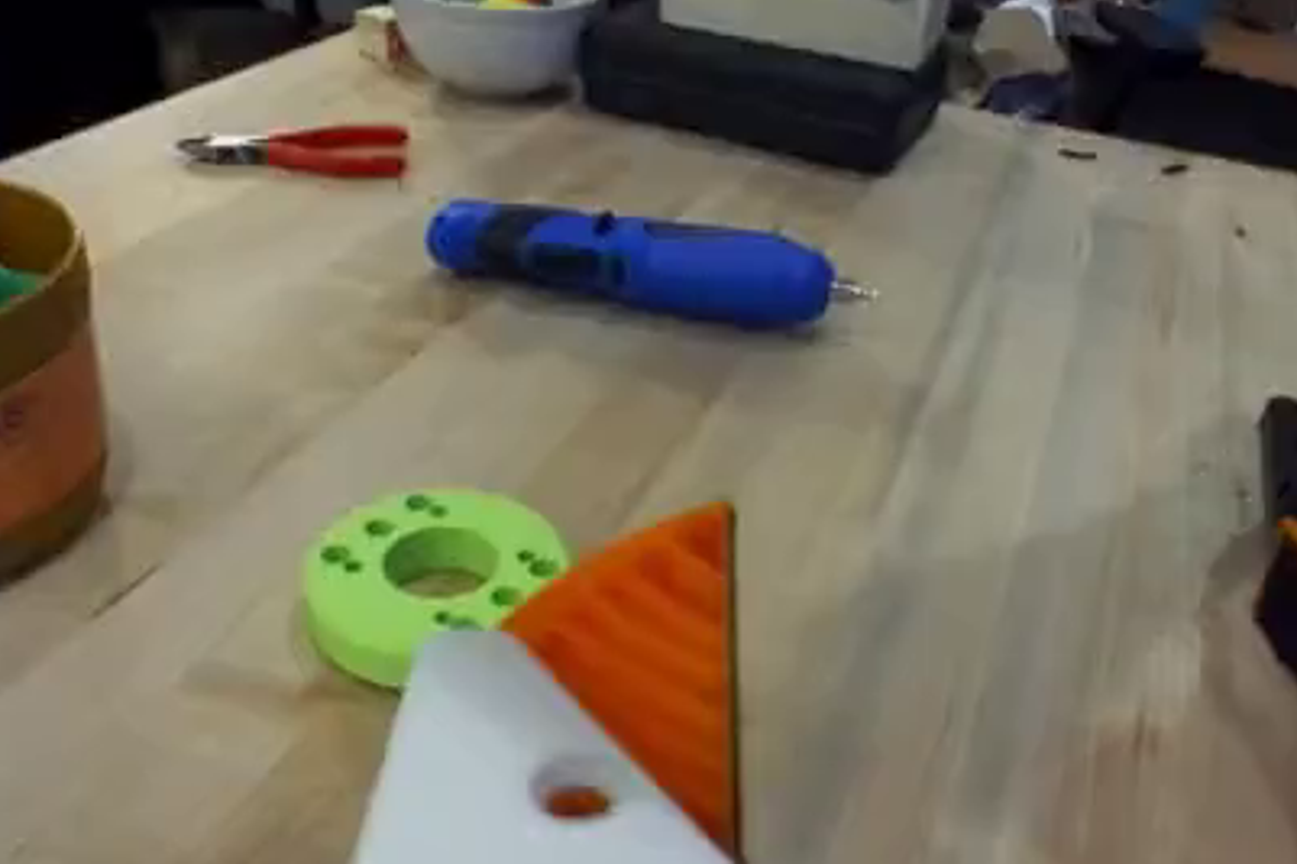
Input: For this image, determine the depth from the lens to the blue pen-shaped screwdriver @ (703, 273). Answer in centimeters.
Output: 57.4
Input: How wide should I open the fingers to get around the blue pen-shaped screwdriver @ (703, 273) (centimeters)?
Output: 4.3
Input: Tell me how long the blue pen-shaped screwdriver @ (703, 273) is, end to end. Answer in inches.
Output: 9.2
